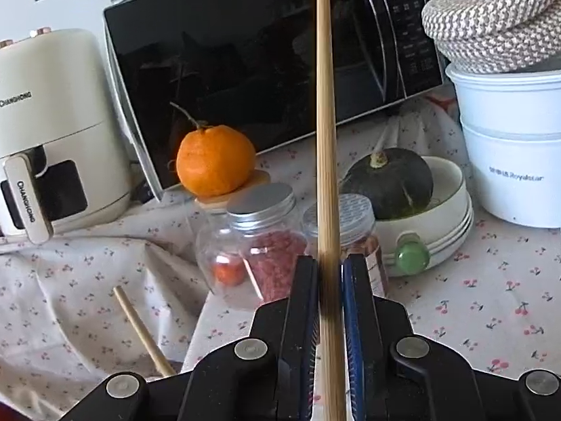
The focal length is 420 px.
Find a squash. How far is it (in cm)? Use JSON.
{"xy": [214, 163], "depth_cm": 39.4}
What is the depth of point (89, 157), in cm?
51.2
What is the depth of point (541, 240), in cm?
40.8
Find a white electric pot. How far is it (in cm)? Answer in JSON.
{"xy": [557, 135], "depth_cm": 35.8}
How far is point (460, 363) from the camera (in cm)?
7.3
